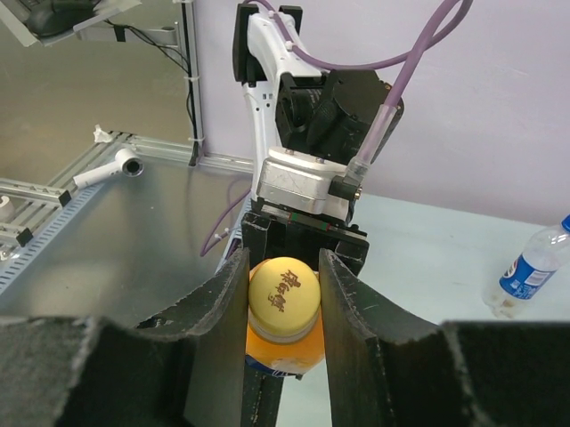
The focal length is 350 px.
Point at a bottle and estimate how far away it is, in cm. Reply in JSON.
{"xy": [545, 253], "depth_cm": 54.2}
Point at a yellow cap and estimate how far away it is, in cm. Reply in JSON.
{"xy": [283, 285], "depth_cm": 13.4}
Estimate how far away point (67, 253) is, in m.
0.667
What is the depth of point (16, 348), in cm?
3.3
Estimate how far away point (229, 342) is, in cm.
8.6
